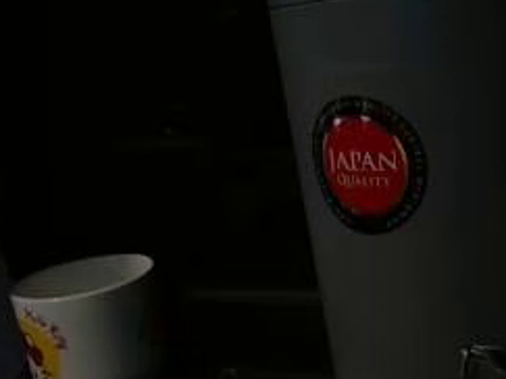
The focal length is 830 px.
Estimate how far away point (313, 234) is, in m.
0.325
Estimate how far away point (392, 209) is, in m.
0.286
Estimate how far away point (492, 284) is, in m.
0.288
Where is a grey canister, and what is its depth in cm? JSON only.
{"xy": [442, 34], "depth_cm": 26.5}
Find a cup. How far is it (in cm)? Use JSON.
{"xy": [82, 311], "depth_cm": 45.1}
